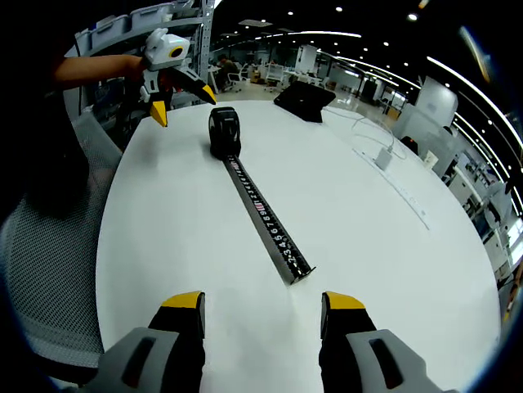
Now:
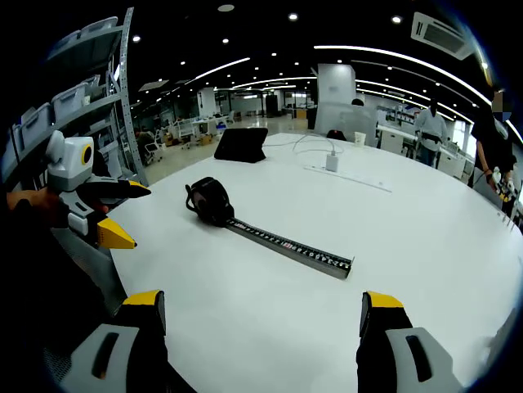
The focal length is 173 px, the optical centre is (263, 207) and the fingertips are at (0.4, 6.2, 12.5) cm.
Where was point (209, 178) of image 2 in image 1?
[230, 108]
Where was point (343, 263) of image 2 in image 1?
[299, 266]
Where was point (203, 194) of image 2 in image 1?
[214, 120]
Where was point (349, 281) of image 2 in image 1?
[292, 289]
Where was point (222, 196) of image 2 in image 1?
[229, 129]
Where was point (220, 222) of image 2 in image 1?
[219, 153]
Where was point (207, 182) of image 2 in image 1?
[224, 110]
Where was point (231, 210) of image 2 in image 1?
[238, 147]
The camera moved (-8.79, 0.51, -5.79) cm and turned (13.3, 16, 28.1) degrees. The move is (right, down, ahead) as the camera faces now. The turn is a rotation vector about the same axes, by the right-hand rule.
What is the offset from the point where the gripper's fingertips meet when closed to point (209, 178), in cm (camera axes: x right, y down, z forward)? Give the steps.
In image 1: (230, 108)
Lens distortion: too large to triangulate
Depth ≈ 31.6 cm
Right of the camera ≈ -10.3 cm
Down from the camera ≈ -5.7 cm
From the fingertips = (right, down, depth) − fingertips = (-10.3, -5.7, 31.6) − (0.4, 6.2, 12.5) = (-10.7, -11.9, 19.1) cm
Between the fingers? no
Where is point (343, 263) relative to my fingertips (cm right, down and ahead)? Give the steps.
In image 1: (299, 266)
Lens distortion: too large to triangulate
Depth ≈ 21.7 cm
Right of the camera ≈ 11.3 cm
Down from the camera ≈ 7.8 cm
From the fingertips = (right, down, depth) − fingertips = (11.3, 7.8, 21.7) − (0.4, 6.2, 12.5) = (10.9, 1.6, 9.2) cm
Between the fingers? no
